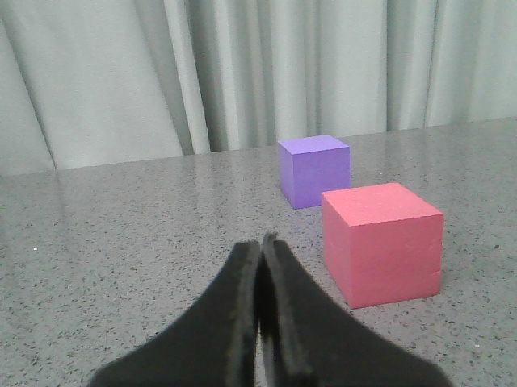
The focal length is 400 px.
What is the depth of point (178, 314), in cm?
26.3
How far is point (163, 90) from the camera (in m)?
0.624
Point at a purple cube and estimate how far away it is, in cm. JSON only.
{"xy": [315, 163], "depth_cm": 39.4}
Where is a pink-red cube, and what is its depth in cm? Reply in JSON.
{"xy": [383, 231], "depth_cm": 24.0}
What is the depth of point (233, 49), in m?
0.607
